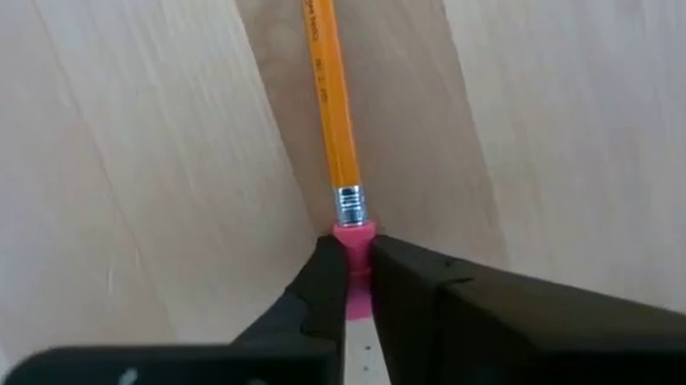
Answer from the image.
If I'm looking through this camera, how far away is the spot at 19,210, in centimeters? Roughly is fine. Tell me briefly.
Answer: The spot at 19,210 is at a depth of 9 cm.
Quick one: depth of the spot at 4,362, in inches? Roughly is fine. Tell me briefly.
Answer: The distance between the lens and the spot at 4,362 is 4 in.
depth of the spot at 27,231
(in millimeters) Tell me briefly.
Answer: Looking through the camera, the spot at 27,231 is about 95 mm away.
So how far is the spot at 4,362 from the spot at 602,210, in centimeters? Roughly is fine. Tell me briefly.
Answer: The distance separating the spot at 4,362 and the spot at 602,210 is roughly 16 cm.
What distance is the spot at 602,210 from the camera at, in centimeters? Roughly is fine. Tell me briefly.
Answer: Seen from the camera, the spot at 602,210 lies at a depth of 10 cm.
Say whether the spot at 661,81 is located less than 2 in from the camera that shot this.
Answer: no
